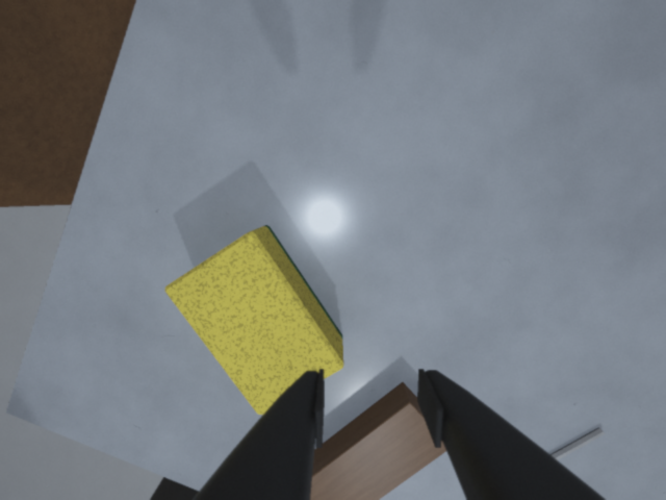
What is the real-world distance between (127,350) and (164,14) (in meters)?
0.23

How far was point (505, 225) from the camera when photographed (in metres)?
0.20

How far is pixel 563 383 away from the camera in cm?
22.4

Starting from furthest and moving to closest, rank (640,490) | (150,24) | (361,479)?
1. (640,490)
2. (361,479)
3. (150,24)

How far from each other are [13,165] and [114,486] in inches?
55.73

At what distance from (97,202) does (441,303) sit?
245mm

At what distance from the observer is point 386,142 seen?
0.20m

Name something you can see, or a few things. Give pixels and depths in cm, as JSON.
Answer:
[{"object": "sponge", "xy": [258, 317], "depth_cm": 17.5}, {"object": "block", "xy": [375, 450], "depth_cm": 20.9}]

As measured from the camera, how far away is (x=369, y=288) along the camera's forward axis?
0.701ft

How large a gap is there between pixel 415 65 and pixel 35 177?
0.71 metres

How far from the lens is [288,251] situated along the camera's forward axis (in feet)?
0.69

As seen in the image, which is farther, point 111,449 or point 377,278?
point 111,449

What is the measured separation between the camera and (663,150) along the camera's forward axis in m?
0.20

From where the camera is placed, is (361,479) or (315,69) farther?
(361,479)

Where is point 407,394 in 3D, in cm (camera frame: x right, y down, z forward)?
(5.1, 9.9, 21.1)

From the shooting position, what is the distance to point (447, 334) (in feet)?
0.72

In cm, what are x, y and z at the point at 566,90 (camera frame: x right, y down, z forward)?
(14.4, -9.9, 19.0)

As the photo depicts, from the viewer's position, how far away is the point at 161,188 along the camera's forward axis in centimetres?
20.4
